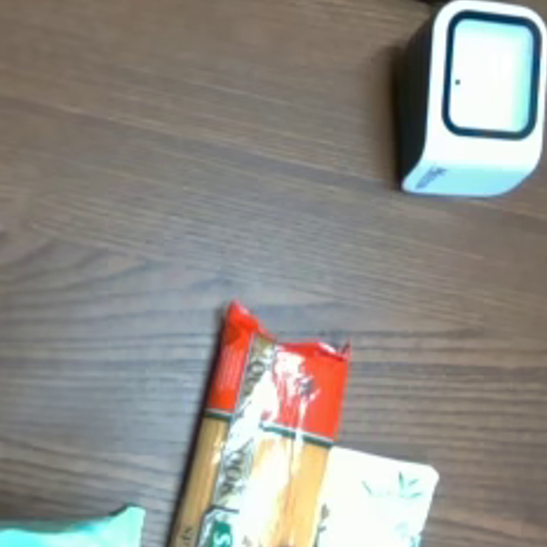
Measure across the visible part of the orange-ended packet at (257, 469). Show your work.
True size ~ 8.0 cm
Edges: (193, 455), (321, 484)
Apparent size = sqrt((321 - 193)**2 + (484 - 455)**2) = 131 px
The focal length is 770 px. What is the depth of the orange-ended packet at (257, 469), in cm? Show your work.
Depth = focal length * true size / apparent size = 770 * 8.0 / 131 = 47.0 cm
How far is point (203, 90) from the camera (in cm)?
54.8
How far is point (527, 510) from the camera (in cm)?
51.9
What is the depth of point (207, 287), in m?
0.51
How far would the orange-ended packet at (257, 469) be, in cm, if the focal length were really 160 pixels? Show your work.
Depth = focal length * true size / apparent size = 160 * 8.0 / 131 = 9.8 cm
